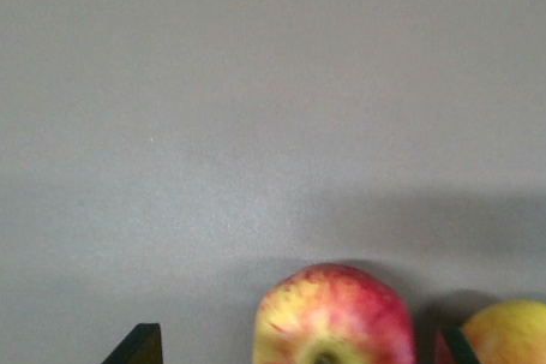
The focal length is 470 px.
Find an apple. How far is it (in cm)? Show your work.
Pixel: (333, 348)
Endpoints: (253, 356), (414, 356)
Apparent size = 414 − 253 = 161 px
Actual size ≈ 6.0 cm
Distance from the camera = focal length × actual size ÷ apparent size = 470 × 6.0 ÷ 161 = 17.5 cm
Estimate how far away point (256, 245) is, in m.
0.239
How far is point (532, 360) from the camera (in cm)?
17.9
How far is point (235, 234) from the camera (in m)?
0.240
